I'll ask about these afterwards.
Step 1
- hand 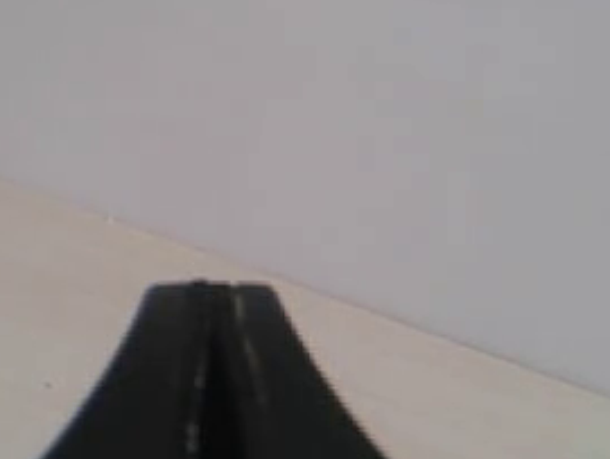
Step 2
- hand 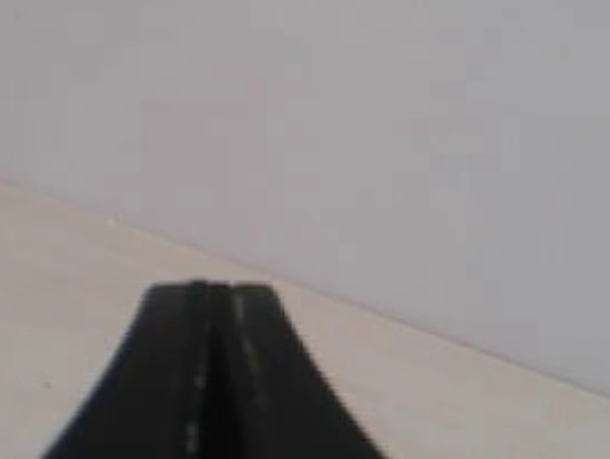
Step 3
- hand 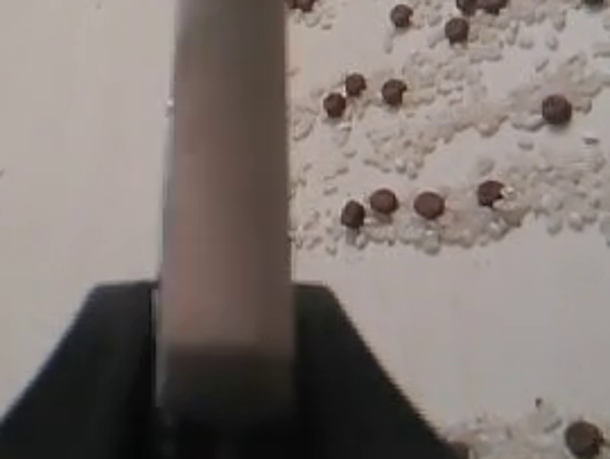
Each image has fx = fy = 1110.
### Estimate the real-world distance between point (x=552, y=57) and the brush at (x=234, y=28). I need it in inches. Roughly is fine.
9 inches

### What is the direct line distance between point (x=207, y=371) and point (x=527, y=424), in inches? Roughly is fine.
7 inches

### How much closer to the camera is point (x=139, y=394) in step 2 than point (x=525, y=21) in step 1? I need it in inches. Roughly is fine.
21 inches

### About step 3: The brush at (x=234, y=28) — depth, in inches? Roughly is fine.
4 inches

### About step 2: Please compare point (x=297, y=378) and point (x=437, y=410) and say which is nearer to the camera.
point (x=297, y=378)

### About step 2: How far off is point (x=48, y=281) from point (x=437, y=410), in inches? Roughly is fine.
9 inches

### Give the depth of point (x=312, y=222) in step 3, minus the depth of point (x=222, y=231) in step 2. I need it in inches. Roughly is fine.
-15 inches

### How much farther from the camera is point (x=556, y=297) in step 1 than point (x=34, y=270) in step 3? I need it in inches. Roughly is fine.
12 inches

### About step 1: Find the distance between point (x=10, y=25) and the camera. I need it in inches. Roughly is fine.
27 inches

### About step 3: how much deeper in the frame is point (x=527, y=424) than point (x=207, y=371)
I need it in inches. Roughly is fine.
7 inches

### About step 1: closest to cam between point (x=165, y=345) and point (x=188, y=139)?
point (x=165, y=345)

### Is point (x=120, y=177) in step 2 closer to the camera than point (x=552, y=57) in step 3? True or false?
false

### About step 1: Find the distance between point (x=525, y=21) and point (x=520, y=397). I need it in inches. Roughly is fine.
9 inches

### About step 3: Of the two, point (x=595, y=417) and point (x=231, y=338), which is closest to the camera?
point (x=231, y=338)

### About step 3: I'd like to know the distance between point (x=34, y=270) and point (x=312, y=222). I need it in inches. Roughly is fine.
5 inches

